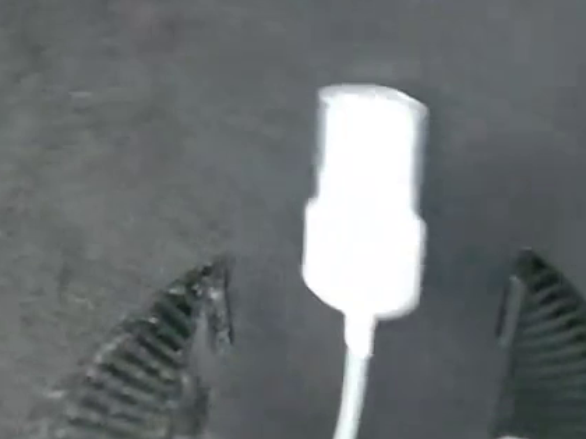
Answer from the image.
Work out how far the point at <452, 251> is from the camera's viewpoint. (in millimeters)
approximately 161 millimeters
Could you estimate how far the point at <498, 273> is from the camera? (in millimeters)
approximately 163 millimeters
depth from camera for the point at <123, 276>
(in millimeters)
approximately 157 millimeters
